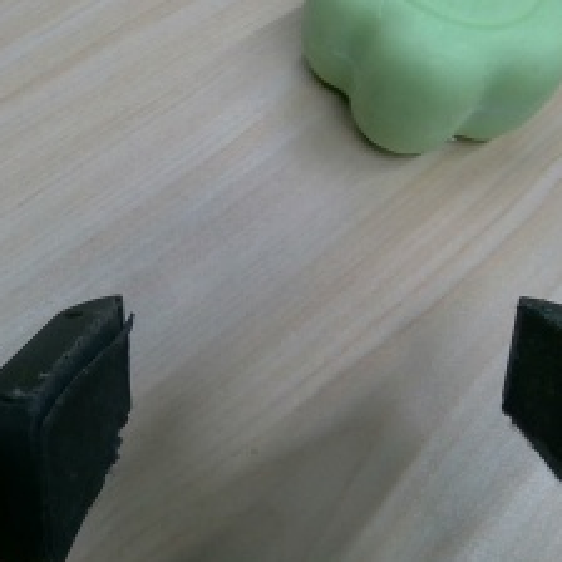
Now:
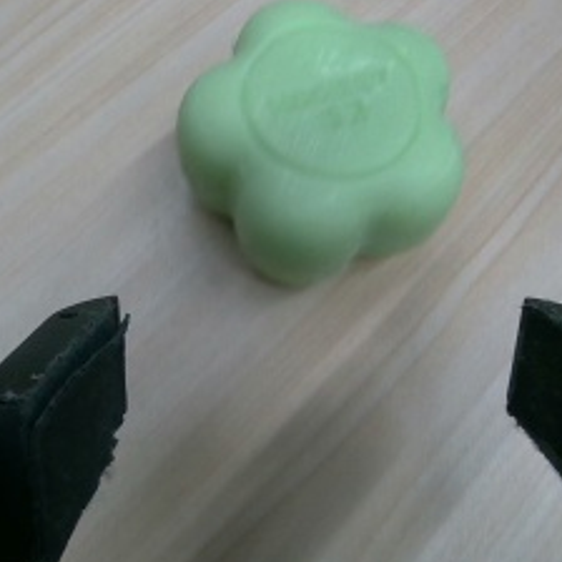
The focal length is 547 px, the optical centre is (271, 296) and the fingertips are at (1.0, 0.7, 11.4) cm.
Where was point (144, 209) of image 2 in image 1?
[257, 77]
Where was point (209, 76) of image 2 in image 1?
out of view
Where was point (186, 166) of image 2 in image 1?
[312, 31]
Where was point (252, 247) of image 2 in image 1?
[370, 103]
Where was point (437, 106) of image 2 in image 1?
out of view
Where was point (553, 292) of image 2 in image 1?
out of view
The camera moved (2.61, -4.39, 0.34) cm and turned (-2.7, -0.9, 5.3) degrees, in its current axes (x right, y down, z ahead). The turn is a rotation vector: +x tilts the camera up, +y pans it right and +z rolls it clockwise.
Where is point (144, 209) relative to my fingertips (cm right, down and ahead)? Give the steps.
Match in image 1: (257, 77)
Lens distortion: small
Without the rotation = (257, 77) rotated by (2.7, 0.9, -5.3) degrees = (244, 49)
Parallax in y = 49 − 209 = -160 px
Pixels from centre = 49 − 296 = -247 px
Depth = (focal length × move down − pixels from centre × move ahead) ÷ parallax = (547 × (-4.39) − (-247) × 0.34) ÷ (-160) = (-2401.33 − (-83.98)) ÷ (-160) = -2317.35 ÷ (-160) = 14.5 cm
Right of the camera = (x − centre x) × depth ÷ focal length = (144 − 271) × 14.5 ÷ 547 = -3.4 cm
Down from the camera = (y − centre y) × depth ÷ focal length = (209 − 296) × 14.5 ÷ 547 = -2.3 cm
Offset = (right, down, depth) − fingertips = (-3.4, -2.3, 14.5) − (1.0, 0.7, 11.4) = (-4.4, -3.0, 3.1) cm
Would the fingertips close on that exact spot? no
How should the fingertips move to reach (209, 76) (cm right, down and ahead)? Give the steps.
Match in image 1: out of view, so can't triangulate
Depth ≈ 11.9 cm
Right of the camera = (x − centre x) × depth ÷ focal length = (209 − 271) × 11.9 ÷ 547 = -1.3 cm
Down from the camera = (y − centre y) × depth ÷ focal length = (76 − 296) × 11.9 ÷ 547 = -4.8 cm
Offset = (right, down, depth) − fingertips = (-1.3, -4.8, 11.9) − (1.0, 0.7, 11.4) = (-2.3, -5.5, 0.5) cm
Would the fingertips close on that exact spot? no
